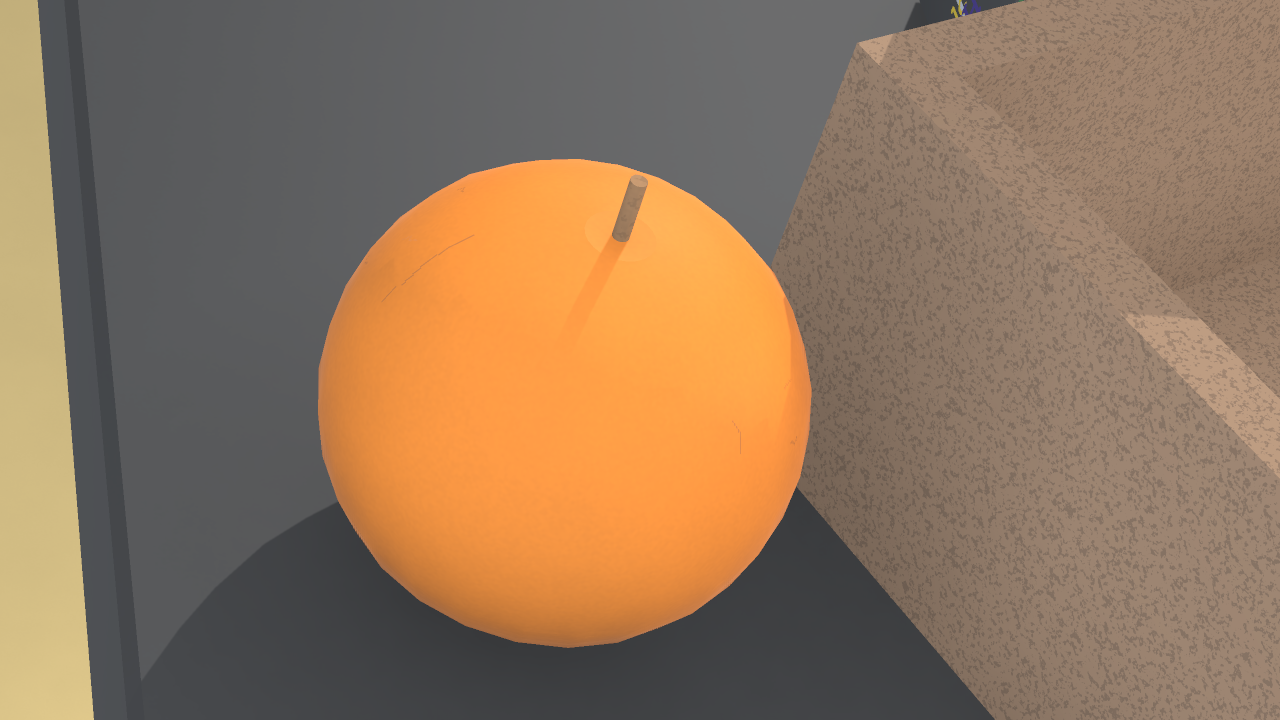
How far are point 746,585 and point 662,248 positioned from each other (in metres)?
0.072

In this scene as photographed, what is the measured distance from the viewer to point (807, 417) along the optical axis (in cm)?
42.7

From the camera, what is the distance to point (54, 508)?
1.257 m

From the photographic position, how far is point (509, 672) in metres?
0.437

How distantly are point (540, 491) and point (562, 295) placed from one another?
0.026 metres

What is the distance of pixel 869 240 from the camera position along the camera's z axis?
45.0 cm

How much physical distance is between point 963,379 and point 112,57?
0.165 meters

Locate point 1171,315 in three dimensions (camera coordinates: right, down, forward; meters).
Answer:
(0.073, -0.006, 0.414)

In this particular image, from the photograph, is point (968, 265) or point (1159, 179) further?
point (1159, 179)

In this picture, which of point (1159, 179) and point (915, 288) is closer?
point (915, 288)

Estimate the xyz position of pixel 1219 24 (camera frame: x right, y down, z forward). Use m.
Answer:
(0.092, -0.054, 0.478)

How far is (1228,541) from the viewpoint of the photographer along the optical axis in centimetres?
40.5

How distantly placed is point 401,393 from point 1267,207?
0.648ft

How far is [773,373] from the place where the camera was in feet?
1.358

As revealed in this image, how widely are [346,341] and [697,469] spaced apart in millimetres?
53

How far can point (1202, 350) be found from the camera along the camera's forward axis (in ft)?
1.345

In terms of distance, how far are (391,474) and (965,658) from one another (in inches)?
4.00

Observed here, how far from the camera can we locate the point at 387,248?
0.420 meters

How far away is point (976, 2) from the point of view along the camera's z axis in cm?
55.9

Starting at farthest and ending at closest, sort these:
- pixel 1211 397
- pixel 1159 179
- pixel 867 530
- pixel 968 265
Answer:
1. pixel 1159 179
2. pixel 867 530
3. pixel 968 265
4. pixel 1211 397

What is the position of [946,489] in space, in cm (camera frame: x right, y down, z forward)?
(4.6, 1.9, 45.0)

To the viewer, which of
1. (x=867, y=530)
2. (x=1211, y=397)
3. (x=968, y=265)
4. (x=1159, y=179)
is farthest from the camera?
(x=1159, y=179)
